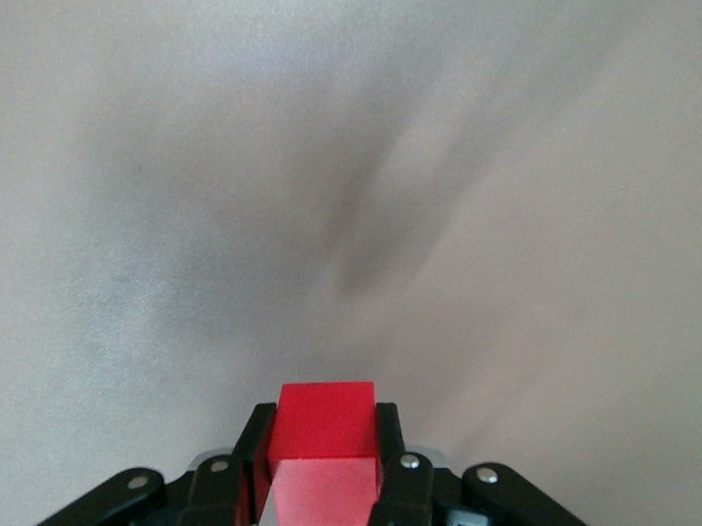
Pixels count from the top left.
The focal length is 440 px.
The estimated depth of the spot at 62,235 from the camera is 19.4 cm.
From the viewpoint of this photo, the spot at 510,371 is 26.9 cm away.
Between the spot at 586,74 and the spot at 345,290, the distance is 15.2 cm.
As far as I can tell, the spot at 586,74 is 19.9 cm from the camera.
From where the picture was taken, the spot at 413,244 is about 22.2 cm away.
The estimated depth of the spot at 496,195 from the camera is 21.8 cm.
The estimated depth of the spot at 345,290 from the camera is 22.7 cm.
The straight-line distance between the spot at 575,61 and the spot at 62,235 is 24.2 cm.
